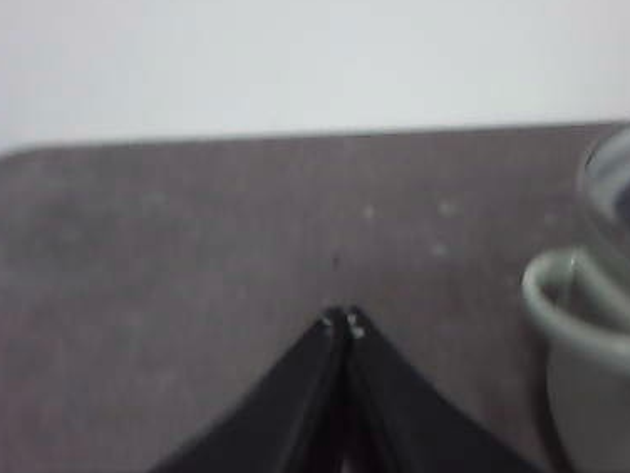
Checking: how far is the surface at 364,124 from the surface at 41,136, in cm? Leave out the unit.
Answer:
34.6
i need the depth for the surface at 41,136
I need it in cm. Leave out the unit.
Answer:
81.8
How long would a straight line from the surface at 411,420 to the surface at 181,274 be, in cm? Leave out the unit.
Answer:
47.9
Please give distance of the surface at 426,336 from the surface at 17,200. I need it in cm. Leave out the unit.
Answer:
41.4
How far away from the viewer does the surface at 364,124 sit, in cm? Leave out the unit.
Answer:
82.3
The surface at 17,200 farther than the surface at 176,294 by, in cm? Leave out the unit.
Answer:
16.2
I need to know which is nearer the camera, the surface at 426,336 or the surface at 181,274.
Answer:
surface at 426,336
